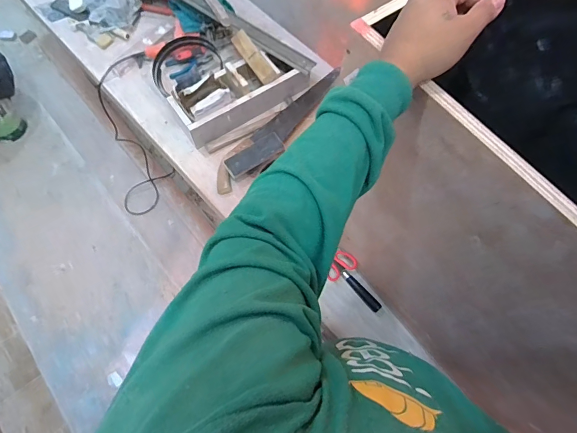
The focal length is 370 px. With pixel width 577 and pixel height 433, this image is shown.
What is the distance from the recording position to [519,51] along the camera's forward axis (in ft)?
2.06

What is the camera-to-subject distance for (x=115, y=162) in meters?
1.62

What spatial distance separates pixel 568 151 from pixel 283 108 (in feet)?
2.44

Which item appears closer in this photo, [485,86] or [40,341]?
[485,86]

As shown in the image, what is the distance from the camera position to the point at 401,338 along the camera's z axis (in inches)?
35.12

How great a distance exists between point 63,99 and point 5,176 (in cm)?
42.3

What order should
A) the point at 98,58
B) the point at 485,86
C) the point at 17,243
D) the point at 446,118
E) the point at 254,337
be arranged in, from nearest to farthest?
1. the point at 254,337
2. the point at 446,118
3. the point at 485,86
4. the point at 98,58
5. the point at 17,243

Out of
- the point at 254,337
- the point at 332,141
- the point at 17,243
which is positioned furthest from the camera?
the point at 17,243

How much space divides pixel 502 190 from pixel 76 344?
1504 mm

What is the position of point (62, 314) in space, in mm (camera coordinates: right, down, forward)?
(-866, 375, 1420)

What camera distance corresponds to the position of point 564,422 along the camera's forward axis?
56.2cm

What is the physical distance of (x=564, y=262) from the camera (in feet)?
1.29

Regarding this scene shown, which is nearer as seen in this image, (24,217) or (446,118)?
(446,118)

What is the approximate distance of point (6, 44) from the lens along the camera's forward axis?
1.84m

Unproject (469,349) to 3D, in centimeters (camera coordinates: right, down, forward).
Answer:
(34.0, 25.0, 68.9)

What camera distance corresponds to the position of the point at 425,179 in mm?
506

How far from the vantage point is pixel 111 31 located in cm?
123.1

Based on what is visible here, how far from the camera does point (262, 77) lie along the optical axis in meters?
1.08

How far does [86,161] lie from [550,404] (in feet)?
5.77

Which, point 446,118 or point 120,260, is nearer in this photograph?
point 446,118

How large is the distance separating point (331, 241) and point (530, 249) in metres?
0.24

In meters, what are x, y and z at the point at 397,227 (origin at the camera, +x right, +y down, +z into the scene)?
(0.191, 0.020, 0.648)

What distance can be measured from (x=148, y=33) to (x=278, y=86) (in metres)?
0.49
